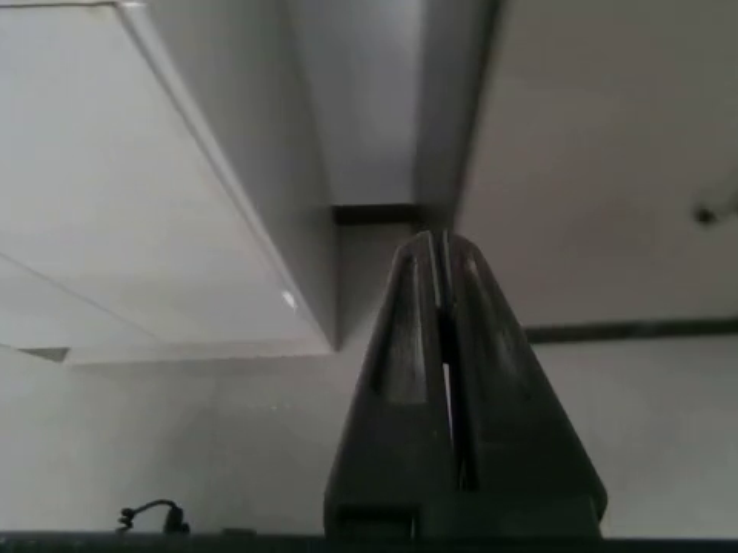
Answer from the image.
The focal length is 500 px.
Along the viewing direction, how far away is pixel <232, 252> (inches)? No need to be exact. 22
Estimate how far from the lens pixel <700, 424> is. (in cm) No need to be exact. 99
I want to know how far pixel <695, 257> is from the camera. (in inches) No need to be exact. 25
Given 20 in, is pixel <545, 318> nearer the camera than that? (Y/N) N.
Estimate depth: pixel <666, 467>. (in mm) 970
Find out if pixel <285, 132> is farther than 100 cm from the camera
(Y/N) N.
